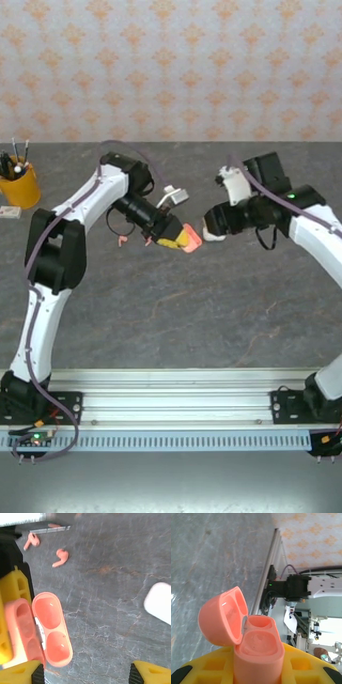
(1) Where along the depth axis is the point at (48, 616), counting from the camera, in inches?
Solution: 6.2 inches
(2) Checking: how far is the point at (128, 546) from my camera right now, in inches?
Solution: 11.6 inches
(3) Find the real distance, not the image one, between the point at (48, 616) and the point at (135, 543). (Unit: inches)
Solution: 7.7 inches
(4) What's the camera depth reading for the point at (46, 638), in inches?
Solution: 6.2 inches
